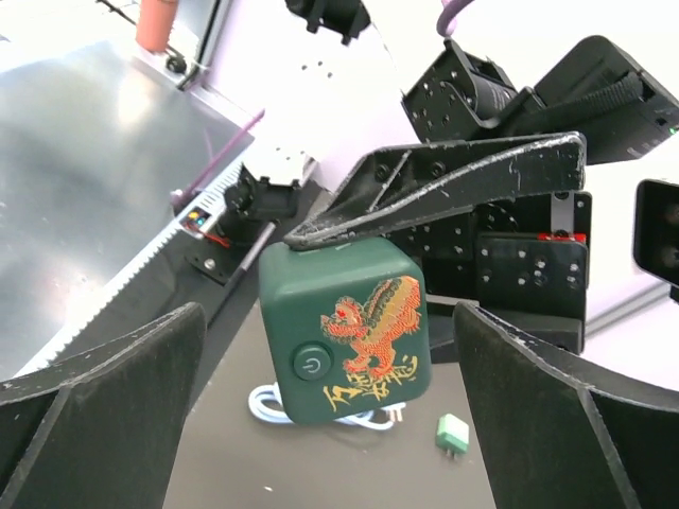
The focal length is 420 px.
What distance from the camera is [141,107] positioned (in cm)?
72.2

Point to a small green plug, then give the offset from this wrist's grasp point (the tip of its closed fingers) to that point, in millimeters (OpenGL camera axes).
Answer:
(453, 435), offset (171, -240, -458)

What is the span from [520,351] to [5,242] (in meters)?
0.578

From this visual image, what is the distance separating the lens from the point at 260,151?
1.729ft

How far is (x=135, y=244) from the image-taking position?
561 millimetres

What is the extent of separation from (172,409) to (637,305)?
101.2 centimetres

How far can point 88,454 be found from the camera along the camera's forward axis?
7.9cm

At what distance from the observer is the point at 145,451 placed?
103 millimetres

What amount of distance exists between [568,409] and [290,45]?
2.616ft

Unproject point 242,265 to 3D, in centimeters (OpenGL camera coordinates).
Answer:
(-14.7, -1.1, -62.9)

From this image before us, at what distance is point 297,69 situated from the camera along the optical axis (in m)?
0.468

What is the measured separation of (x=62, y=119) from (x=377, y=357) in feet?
2.269

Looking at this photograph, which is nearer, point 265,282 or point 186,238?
point 265,282

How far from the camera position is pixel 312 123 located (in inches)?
20.12

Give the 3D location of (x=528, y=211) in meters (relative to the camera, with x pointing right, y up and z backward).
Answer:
(0.090, 0.022, -0.197)

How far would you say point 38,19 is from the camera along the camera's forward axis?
724 millimetres

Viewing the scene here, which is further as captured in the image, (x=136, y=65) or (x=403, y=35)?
(x=136, y=65)

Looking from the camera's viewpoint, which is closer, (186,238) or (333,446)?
(333,446)
